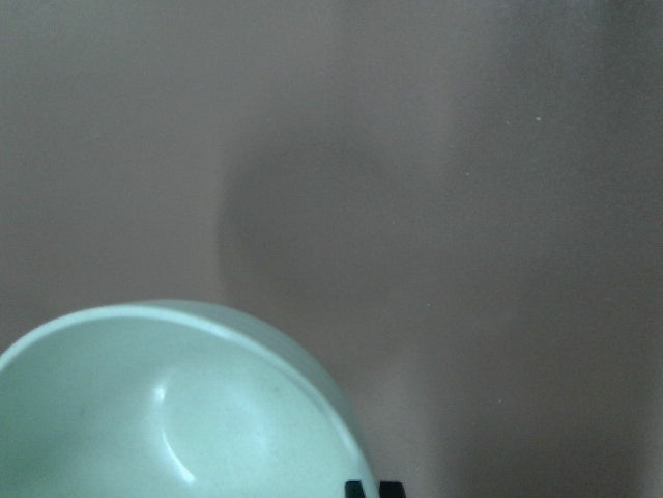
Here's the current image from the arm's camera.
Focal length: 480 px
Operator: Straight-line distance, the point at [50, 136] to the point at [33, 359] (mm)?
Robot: 221
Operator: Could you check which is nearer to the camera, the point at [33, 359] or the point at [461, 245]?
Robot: point at [33, 359]
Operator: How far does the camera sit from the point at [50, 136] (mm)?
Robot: 339
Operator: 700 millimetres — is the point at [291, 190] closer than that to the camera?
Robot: yes
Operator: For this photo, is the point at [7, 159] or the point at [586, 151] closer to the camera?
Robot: point at [586, 151]
